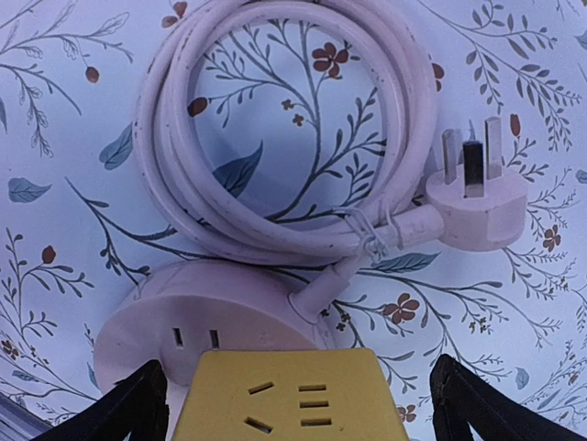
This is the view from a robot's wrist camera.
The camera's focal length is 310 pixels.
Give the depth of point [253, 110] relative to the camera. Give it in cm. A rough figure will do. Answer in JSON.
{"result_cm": 10}
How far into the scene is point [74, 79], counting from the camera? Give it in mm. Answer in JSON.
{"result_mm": 98}
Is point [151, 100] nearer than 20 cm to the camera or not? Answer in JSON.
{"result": true}
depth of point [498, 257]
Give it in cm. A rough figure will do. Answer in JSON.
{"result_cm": 12}
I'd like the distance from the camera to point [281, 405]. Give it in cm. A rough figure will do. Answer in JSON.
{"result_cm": 7}
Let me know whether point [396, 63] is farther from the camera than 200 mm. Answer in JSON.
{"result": false}
